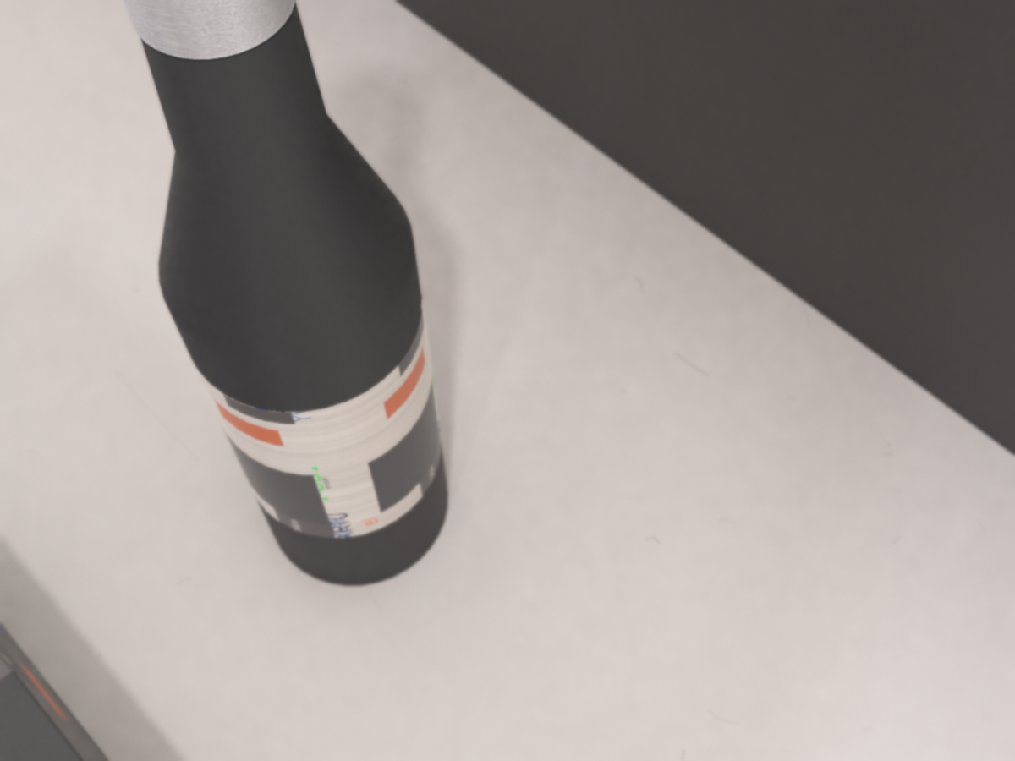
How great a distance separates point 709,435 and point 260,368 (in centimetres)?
19.0

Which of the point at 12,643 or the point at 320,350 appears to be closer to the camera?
the point at 320,350

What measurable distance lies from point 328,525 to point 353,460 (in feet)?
0.127

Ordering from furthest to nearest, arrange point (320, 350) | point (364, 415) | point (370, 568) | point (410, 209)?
1. point (410, 209)
2. point (370, 568)
3. point (364, 415)
4. point (320, 350)

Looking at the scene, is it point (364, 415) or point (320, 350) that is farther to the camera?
point (364, 415)

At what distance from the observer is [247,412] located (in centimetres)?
28.9

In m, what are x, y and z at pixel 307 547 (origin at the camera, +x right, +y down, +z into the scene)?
(-0.060, 0.050, 0.360)

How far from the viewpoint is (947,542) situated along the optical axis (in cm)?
38.8

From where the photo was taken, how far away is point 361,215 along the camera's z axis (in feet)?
0.842

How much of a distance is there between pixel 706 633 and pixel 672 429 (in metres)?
0.073

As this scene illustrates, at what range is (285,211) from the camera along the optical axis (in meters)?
0.241

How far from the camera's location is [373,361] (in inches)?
11.00

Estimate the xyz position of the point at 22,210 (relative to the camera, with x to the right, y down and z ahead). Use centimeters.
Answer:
(-18.8, -6.6, 46.4)

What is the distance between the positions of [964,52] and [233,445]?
0.723ft

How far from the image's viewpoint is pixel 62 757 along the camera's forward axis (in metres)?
0.302

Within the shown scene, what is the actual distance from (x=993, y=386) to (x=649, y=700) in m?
0.152

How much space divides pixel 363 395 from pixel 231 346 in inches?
1.46

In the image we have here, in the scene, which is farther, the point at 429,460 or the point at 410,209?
the point at 410,209

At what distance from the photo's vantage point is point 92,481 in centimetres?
40.4

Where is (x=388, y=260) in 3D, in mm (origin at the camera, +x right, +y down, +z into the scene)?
(-27, -27, 267)

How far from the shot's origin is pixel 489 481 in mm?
402

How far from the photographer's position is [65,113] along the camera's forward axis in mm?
489

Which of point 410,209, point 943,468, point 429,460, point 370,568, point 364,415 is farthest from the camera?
point 410,209
